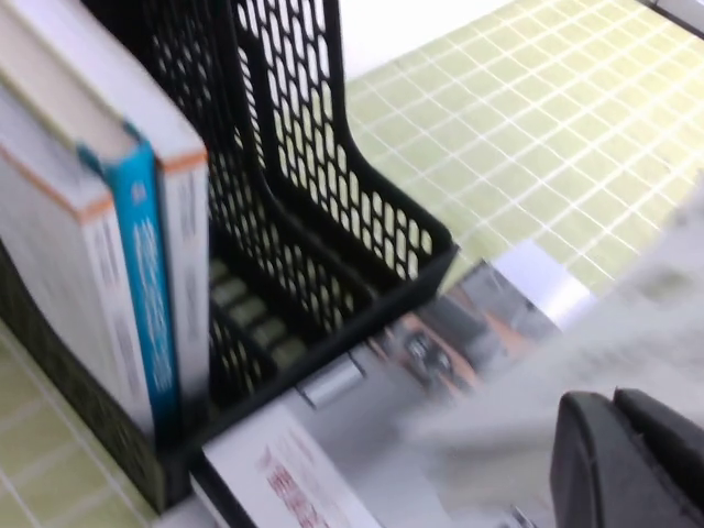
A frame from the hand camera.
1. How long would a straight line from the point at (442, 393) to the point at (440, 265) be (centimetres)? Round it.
About 9 centimetres.
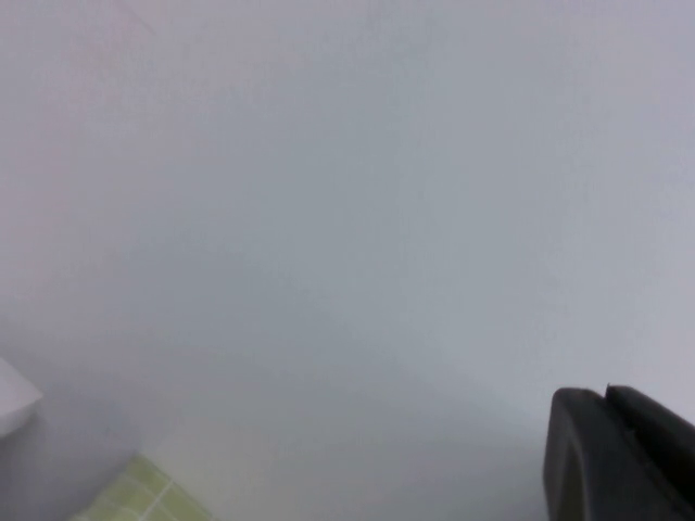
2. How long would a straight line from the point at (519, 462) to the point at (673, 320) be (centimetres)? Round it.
About 19 centimetres.
